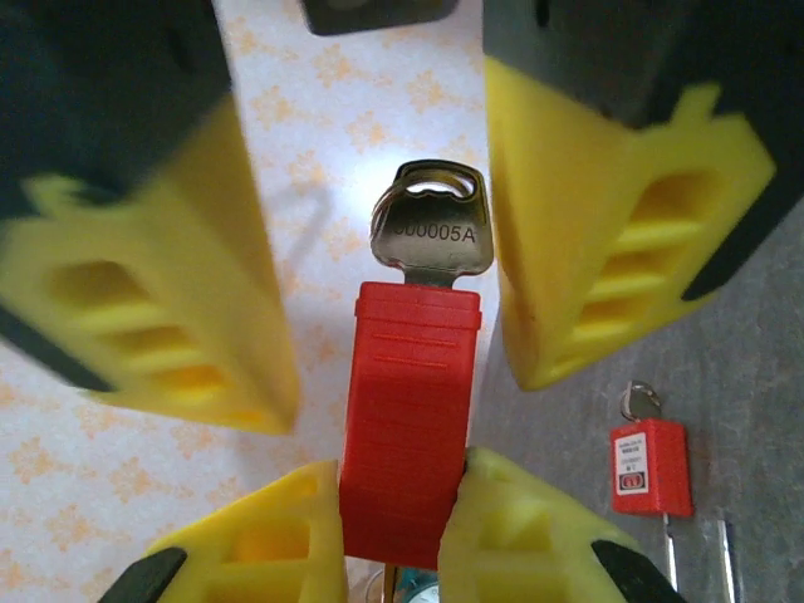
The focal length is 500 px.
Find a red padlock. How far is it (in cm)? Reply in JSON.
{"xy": [408, 403], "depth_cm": 8.1}
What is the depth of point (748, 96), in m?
0.042
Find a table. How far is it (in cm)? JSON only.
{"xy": [753, 377], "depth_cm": 22.2}
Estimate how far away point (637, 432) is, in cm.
26.2
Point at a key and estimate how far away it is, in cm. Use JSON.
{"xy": [431, 233], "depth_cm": 8.8}
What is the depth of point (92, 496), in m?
0.613
